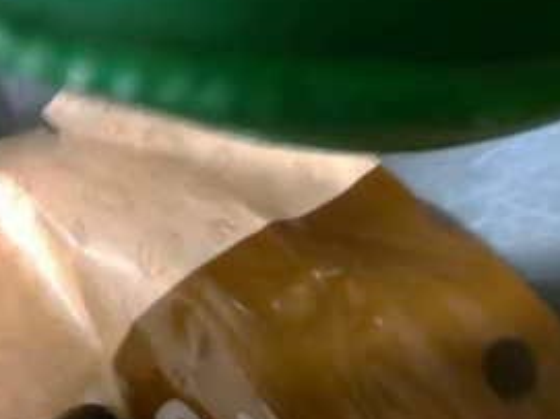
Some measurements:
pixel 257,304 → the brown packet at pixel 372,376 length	0.7 inches
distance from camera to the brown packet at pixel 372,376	3.2 inches
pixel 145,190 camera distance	3.9 inches
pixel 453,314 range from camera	3.3 inches
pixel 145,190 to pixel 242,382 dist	1.2 inches
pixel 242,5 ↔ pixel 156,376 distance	2.2 inches
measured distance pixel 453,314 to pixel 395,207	0.8 inches
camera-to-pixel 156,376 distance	3.5 inches
